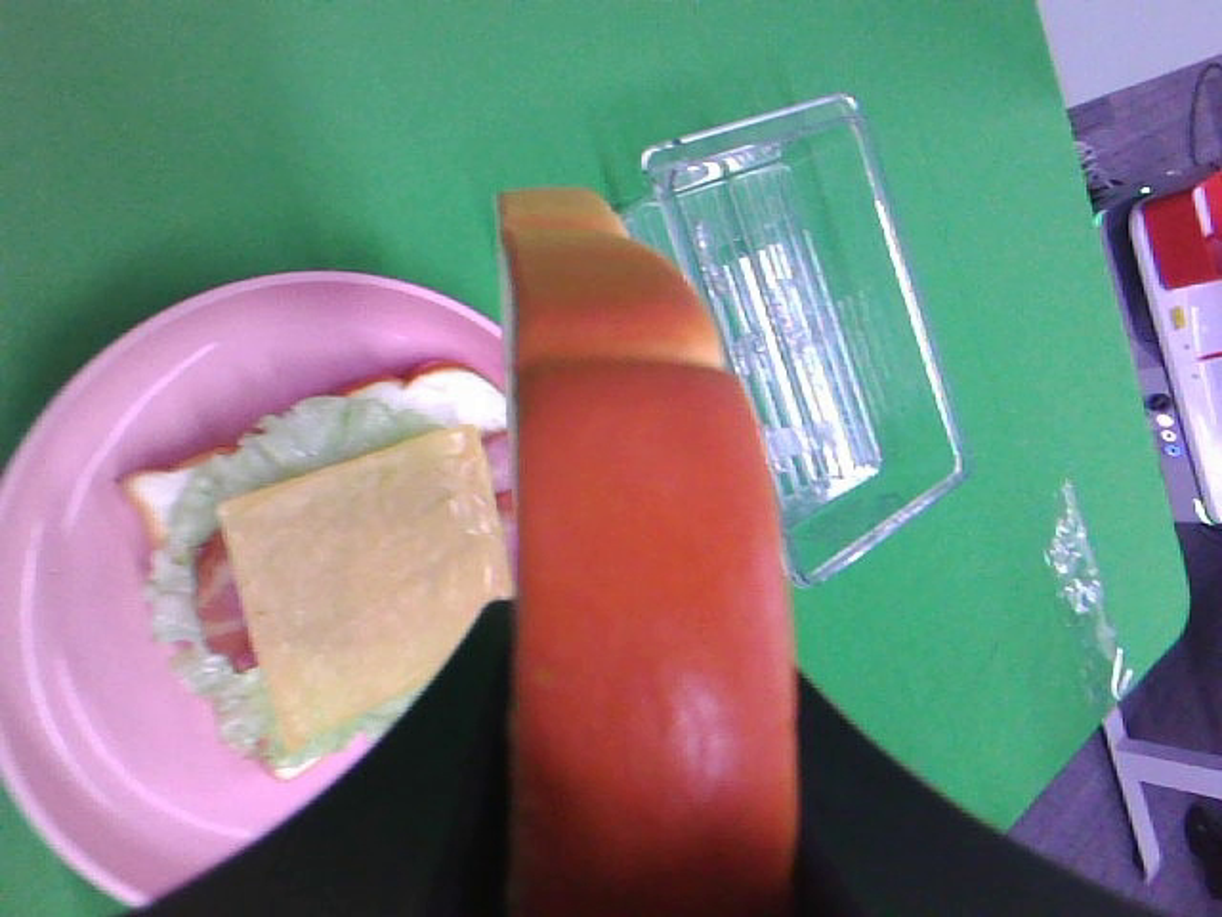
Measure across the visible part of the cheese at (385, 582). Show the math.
Real size ≈ 8.9 cm
Opposite edges: (250, 628), (502, 544)
Apparent size = √((502 - 250)² + (628 - 544)²) = 266 px
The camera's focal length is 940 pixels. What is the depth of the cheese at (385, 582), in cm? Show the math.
Depth = focal length × real size / apparent size = 940 × 8.9 / 266 = 31.5 cm
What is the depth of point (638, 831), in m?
0.062
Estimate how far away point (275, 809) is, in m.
0.310
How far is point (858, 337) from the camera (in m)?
0.505
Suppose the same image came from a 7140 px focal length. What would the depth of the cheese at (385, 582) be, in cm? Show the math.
Depth = focal length × real size / apparent size = 7140 × 8.9 / 266 = 238.9 cm
